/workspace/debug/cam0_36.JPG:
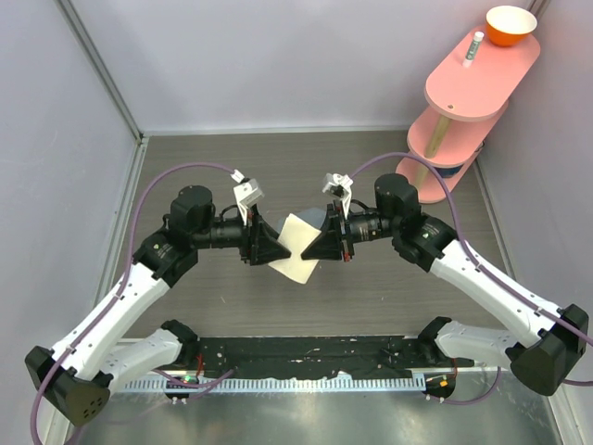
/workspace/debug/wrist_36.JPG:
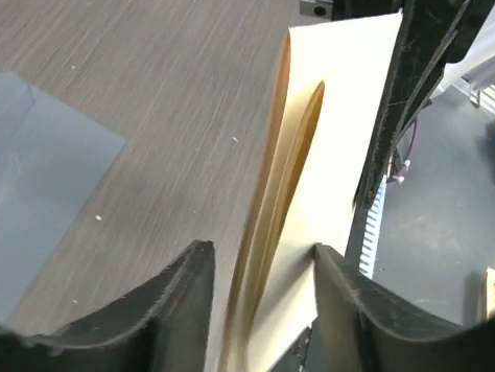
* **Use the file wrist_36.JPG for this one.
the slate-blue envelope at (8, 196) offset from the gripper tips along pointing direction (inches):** 6
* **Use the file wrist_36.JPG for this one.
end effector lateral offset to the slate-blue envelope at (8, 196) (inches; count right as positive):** -9
